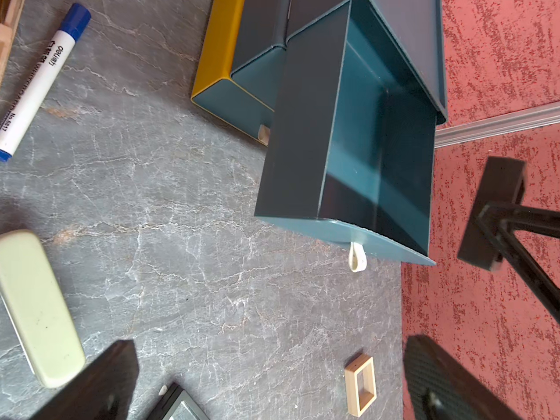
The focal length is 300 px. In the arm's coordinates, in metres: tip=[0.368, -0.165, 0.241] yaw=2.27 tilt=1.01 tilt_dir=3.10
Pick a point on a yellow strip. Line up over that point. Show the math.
Yellow strip: at (226, 12)
Going straight down, the gripper lands at: (73, 290)
Gap right in the picture ≈ 0.104 m
Gap up in the picture ≈ 0.282 m
Picture right, in the arm's axes = (cos(yaw), sin(yaw)) = (cos(2.27), sin(2.27)) = (-0.644, 0.765)
Picture up, in the arm's axes = (-sin(yaw), cos(yaw)) = (-0.765, -0.644)
Move = gap right × picture right + gap up × picture up = 0.104 × (-0.644, 0.765) + 0.282 × (-0.765, -0.644) = (-0.283, -0.102) m
Target = tip + move = (0.368, -0.165) + (-0.283, -0.102) = (0.085, -0.267) m
Length of the move = √((-0.283)² + (-0.102)²) = 0.301 m
Lined up already (within 0.02 m)? 0.301 ≥ 0.02, so no
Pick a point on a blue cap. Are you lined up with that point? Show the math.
Blue cap: at (77, 19)
Going straight down, the gripper lands at: (73, 290)
Gap right in the picture ≈ -0.027 m
Gap up in the picture ≈ 0.218 m
Picture right, in the arm's axes = (cos(yaw), sin(yaw)) = (cos(2.27), sin(2.27)) = (-0.644, 0.765)
Picture up, in the arm's axes = (-sin(yaw), cos(yaw)) = (-0.765, -0.644)
Move = gap right × picture right + gap up × picture up = -0.027 × (-0.644, 0.765) + 0.218 × (-0.765, -0.644) = (-0.149, -0.161) m
Target = tip + move = (0.368, -0.165) + (-0.149, -0.161) = (0.219, -0.326) m
Length of the move = √((-0.149)² + (-0.161)²) = 0.219 m
Lined up (within 0.02 m)? 0.219 ≥ 0.02, so no
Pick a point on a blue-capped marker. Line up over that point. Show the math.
Blue-capped marker: at (4, 141)
Going straight down, the gripper lands at: (73, 290)
Gap right in the picture ≈ -0.060 m
Gap up in the picture ≈ 0.104 m
Picture right, in the arm's axes = (cos(yaw), sin(yaw)) = (cos(2.27), sin(2.27)) = (-0.644, 0.765)
Picture up, in the arm's axes = (-sin(yaw), cos(yaw)) = (-0.765, -0.644)
Move = gap right × picture right + gap up × picture up = -0.060 × (-0.644, 0.765) + 0.104 × (-0.765, -0.644) = (-0.041, -0.113) m
Target = tip + move = (0.368, -0.165) + (-0.041, -0.113) = (0.327, -0.278) m
Length of the move = √((-0.041)² + (-0.113)²) = 0.120 m
Lined up already (within 0.02 m)? 0.120 ≥ 0.02, so no
